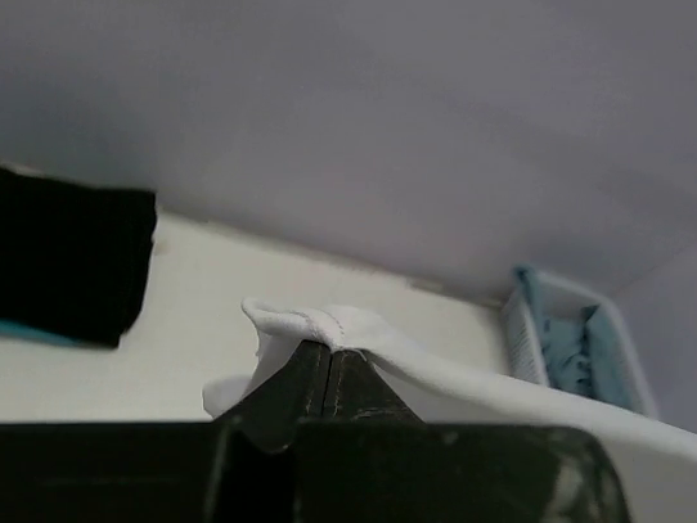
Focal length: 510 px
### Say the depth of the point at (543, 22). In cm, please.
59.4 cm

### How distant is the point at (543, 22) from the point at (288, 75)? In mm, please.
310 mm

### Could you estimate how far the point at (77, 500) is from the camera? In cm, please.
3.1 cm

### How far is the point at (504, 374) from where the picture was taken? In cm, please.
92.7 cm

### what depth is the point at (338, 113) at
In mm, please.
688 mm

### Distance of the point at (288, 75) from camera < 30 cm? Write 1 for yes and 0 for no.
0

